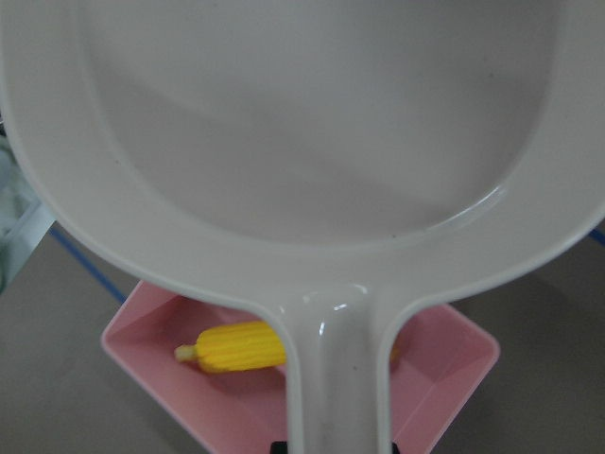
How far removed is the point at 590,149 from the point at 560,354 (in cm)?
39.8

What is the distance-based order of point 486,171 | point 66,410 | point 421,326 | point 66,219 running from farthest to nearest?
point 66,410 > point 421,326 > point 486,171 > point 66,219

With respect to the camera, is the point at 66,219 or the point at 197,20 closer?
the point at 66,219

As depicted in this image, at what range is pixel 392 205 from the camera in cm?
17.7

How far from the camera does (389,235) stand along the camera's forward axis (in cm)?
17.4

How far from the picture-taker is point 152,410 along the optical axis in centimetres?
56.5

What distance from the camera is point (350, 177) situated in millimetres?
181

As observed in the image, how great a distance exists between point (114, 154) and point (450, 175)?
13.4cm

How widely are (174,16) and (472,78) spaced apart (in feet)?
0.41

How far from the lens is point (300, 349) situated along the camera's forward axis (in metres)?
0.13

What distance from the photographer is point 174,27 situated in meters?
0.18

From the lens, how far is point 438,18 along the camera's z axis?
0.18 m

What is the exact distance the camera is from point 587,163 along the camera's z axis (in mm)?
143

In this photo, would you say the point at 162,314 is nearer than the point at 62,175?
No

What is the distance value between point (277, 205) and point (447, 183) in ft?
0.23

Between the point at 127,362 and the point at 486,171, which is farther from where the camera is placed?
the point at 127,362

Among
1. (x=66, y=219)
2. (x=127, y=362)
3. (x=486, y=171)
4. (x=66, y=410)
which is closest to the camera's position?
(x=66, y=219)

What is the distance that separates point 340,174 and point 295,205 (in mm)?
23

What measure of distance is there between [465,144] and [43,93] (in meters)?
0.16

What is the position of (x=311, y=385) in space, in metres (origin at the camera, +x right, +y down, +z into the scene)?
(0.002, 0.043, 0.123)

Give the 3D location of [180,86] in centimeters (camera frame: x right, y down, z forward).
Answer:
(-5.2, -6.0, 18.5)

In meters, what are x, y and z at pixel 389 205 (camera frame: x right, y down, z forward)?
(0.035, -0.010, 0.177)

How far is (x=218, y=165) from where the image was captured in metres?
0.18
